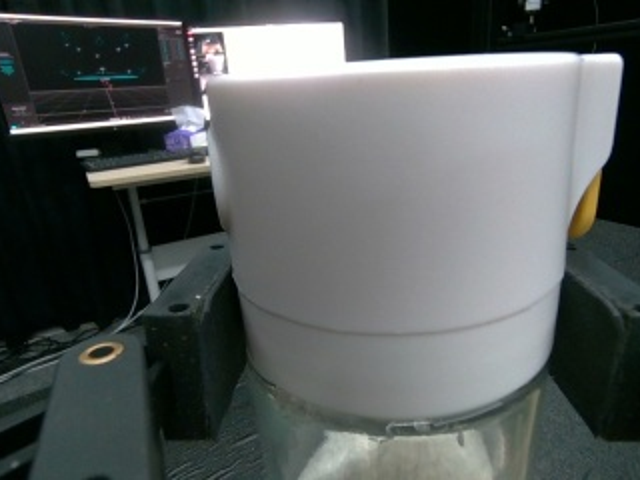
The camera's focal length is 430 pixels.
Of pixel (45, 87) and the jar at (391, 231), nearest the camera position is the jar at (391, 231).
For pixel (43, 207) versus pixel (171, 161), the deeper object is pixel (43, 207).
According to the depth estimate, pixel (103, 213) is 1.80 meters from the camera.
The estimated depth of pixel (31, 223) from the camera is 1.71 meters.
